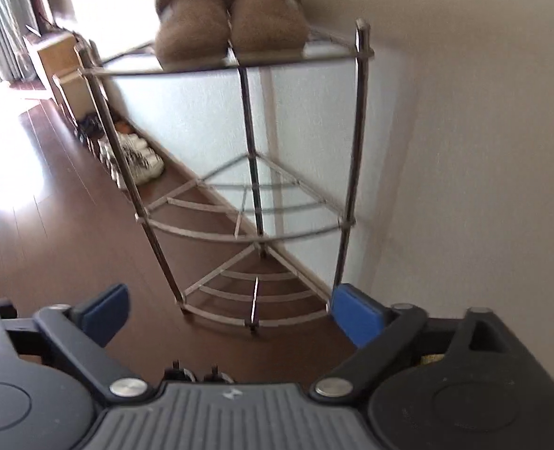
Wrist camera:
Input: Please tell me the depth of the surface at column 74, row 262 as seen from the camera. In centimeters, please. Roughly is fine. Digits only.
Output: 124
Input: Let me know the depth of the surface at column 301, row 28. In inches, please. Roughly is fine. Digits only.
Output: 17
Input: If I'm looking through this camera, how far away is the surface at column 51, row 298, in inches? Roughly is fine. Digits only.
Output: 44
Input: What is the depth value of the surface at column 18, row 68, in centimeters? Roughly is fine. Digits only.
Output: 286
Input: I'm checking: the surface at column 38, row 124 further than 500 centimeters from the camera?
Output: No.
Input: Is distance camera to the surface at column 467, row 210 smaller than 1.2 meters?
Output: Yes.
